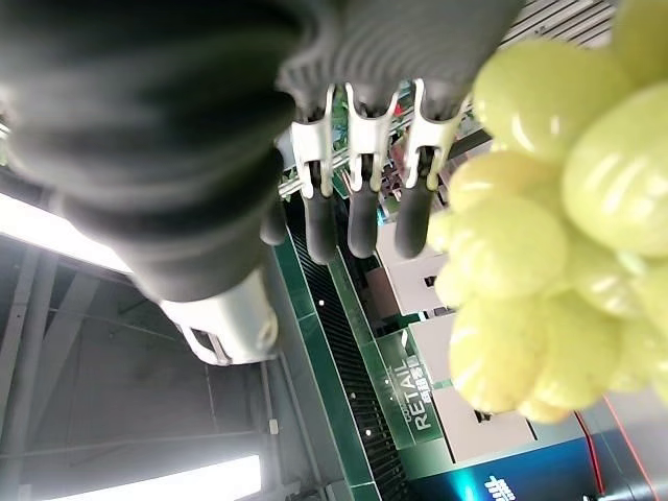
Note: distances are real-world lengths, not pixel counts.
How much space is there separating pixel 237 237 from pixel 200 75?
3.0 cm

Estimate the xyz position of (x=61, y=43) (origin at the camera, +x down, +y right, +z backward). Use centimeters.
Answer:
(-2.7, -3.2, -4.0)

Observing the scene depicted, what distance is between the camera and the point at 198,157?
54mm

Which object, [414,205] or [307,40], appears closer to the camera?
[307,40]

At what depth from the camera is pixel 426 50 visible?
0.066 meters

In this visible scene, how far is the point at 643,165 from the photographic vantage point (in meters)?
0.043

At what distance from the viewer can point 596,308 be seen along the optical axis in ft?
0.228

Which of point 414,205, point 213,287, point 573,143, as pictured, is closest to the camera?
point 573,143

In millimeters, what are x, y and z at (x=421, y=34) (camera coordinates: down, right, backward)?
(-44, 19, -62)

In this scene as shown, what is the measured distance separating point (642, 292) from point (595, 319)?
0.020 m

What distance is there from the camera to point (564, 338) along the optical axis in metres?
0.071

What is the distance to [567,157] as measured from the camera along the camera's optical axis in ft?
0.188

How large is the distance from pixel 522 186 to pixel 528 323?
28 millimetres

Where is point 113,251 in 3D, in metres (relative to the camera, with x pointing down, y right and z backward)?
(-0.003, -0.040, -0.065)

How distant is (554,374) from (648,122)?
5.2 centimetres

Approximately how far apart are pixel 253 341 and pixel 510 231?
0.082 m

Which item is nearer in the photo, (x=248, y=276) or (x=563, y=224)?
(x=563, y=224)

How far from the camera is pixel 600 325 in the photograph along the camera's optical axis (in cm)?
6.9

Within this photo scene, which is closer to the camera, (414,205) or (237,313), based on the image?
(237,313)

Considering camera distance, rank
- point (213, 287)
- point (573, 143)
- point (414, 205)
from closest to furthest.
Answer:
point (573, 143) < point (213, 287) < point (414, 205)

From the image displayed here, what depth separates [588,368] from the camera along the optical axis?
0.227ft

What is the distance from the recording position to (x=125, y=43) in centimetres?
4.1

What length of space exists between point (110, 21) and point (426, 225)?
0.140 m
